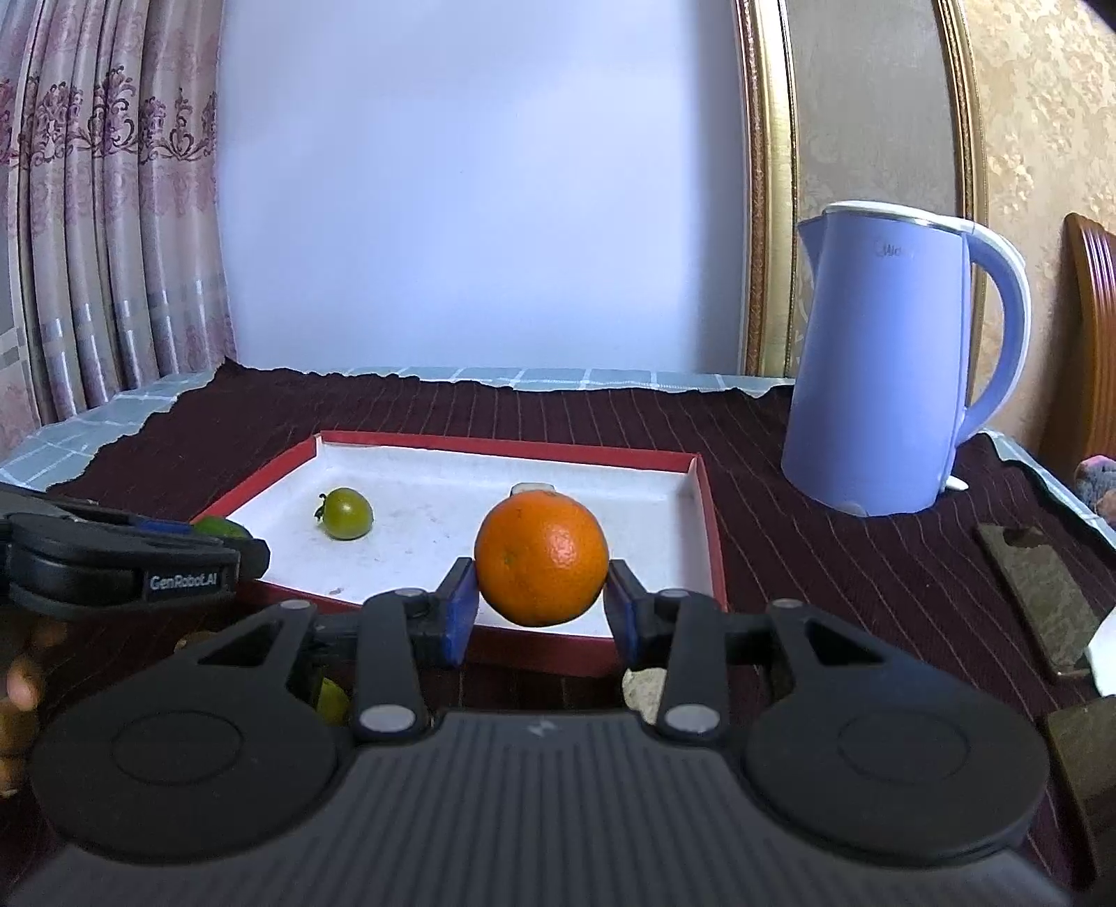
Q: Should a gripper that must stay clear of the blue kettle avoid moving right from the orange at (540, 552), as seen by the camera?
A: Yes.
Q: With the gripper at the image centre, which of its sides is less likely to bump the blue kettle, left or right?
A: Left.
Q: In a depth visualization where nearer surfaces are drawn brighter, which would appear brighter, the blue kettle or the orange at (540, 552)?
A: The orange.
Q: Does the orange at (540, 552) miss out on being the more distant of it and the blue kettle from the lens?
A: Yes.
